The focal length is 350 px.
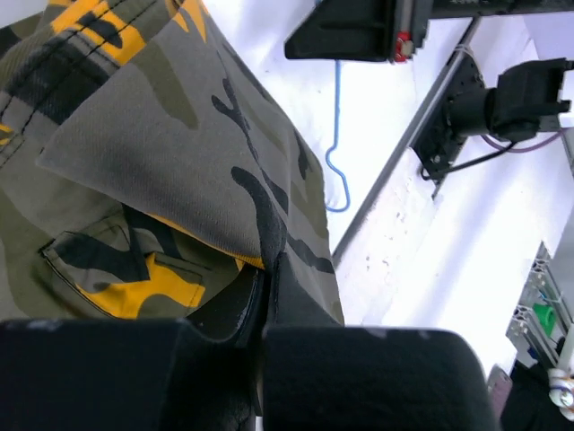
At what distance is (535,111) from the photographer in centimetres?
40.1

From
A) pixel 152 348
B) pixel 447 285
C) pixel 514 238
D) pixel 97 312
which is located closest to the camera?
pixel 152 348

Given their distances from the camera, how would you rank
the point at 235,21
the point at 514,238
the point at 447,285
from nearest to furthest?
1. the point at 235,21
2. the point at 447,285
3. the point at 514,238

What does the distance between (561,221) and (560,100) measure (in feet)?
2.022

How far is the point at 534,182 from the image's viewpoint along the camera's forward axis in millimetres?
744

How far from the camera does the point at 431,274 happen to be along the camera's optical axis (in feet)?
1.840

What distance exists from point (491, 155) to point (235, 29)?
39.0cm

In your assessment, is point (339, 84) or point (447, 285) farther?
point (447, 285)

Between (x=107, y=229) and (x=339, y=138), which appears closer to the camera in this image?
(x=107, y=229)

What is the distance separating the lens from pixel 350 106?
1.359 ft

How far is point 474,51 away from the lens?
55.1 cm

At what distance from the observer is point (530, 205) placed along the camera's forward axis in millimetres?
741

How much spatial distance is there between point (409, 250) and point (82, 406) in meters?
0.525

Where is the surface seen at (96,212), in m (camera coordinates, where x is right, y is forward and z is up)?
(-0.129, 0.238, 0.004)

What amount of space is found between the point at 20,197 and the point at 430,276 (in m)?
0.536

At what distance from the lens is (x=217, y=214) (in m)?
0.130

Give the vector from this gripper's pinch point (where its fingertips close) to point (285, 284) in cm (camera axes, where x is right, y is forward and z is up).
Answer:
(0.6, -4.5, -0.2)

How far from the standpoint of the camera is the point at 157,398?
0.100 feet

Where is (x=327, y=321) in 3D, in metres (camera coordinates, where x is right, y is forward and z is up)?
(0.010, 0.079, -0.023)

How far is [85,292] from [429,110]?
47.2cm

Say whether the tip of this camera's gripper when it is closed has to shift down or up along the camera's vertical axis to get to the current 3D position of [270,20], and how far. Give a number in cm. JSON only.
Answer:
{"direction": "up", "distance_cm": 21.2}

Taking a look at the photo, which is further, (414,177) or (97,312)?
(414,177)

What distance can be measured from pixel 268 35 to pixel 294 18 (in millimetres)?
40

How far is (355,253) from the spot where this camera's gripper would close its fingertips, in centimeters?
30.3

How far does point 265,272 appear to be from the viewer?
11.7 centimetres

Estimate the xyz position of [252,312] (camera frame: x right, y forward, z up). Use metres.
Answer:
(-0.008, 0.084, -0.023)

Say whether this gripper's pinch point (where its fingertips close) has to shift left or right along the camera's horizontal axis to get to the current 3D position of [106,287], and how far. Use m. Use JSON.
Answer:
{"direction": "left", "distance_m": 0.116}
